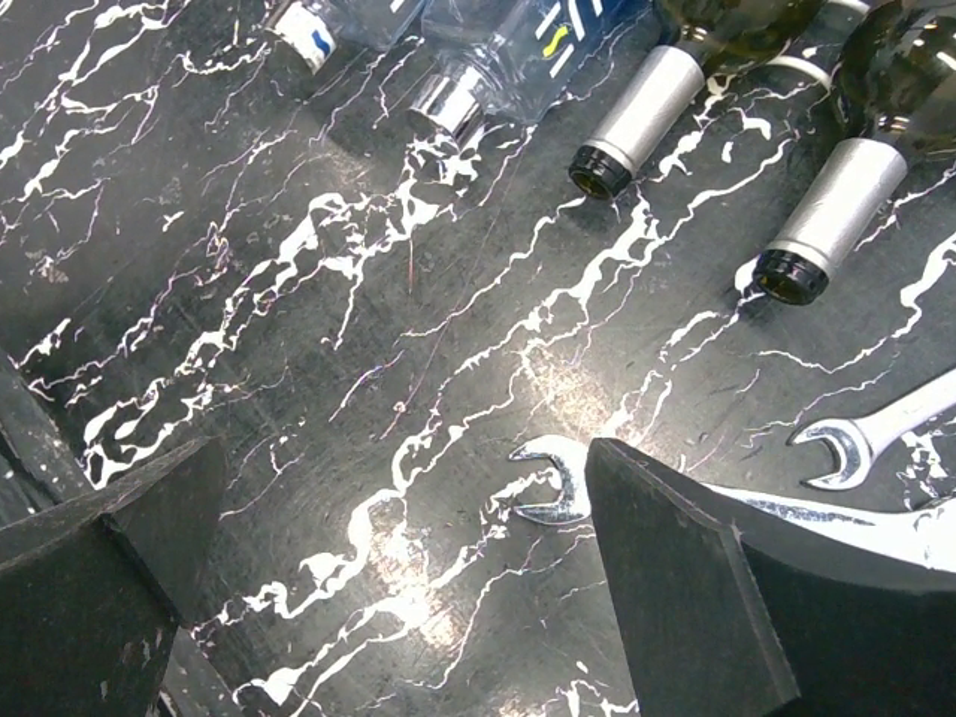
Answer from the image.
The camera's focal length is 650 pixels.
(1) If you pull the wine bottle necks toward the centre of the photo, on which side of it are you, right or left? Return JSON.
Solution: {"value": "left"}
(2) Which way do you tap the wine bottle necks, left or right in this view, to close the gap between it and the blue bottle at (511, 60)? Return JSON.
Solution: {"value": "left"}
